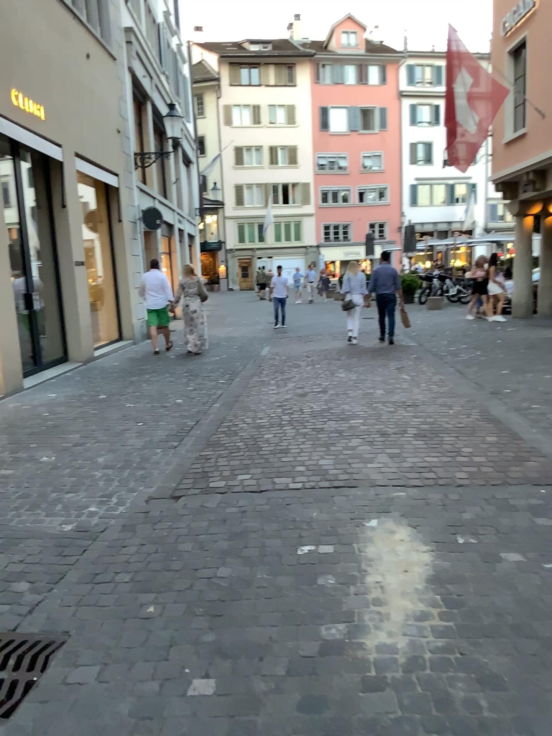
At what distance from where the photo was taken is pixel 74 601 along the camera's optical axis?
268 cm

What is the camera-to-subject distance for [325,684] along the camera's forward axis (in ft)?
6.56

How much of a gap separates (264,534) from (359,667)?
119cm

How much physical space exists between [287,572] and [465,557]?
0.82 metres

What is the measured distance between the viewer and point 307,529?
323cm

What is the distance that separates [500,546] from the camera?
2914 millimetres

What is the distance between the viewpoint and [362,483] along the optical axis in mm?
3898

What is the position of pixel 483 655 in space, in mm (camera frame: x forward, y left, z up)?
(2098, -715, -1015)

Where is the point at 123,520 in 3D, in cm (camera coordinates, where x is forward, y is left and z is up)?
(352, 87, -92)

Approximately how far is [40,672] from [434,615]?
1.48 m

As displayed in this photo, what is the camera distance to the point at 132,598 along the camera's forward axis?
8.73 ft

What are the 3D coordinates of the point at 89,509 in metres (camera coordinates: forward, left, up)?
(3.70, 1.13, -0.90)

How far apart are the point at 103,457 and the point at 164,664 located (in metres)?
2.71

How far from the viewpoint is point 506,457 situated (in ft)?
13.9

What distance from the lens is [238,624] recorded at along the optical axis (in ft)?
7.84

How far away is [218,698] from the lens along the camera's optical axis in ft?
6.49
